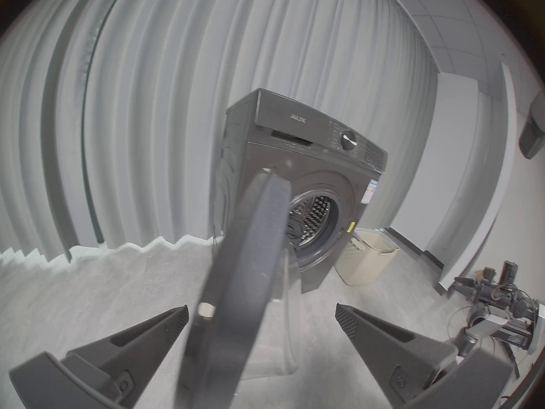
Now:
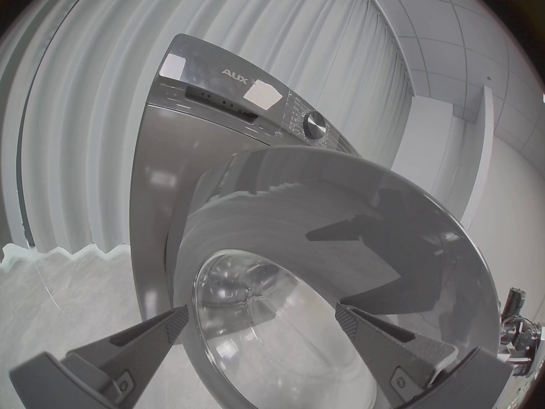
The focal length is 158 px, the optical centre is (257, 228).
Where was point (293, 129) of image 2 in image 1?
[334, 146]
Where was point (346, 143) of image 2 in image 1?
[372, 146]
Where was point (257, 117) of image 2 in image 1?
[312, 143]
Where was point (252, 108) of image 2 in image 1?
[309, 138]
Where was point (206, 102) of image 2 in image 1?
[283, 137]
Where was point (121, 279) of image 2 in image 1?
[191, 261]
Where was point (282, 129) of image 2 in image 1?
[328, 148]
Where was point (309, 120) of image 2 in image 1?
[344, 136]
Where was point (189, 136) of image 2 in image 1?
[274, 159]
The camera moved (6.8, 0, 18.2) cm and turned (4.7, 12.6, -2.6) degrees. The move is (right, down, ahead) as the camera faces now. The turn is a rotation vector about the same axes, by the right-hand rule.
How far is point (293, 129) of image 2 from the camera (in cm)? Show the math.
Match in image 1: (334, 146)
Lens distortion: too large to triangulate
Depth by eye ≈ 27.5 cm
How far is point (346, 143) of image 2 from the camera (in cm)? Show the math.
Match in image 1: (372, 146)
Lens distortion: too large to triangulate
Depth by eye ≈ 38.0 cm
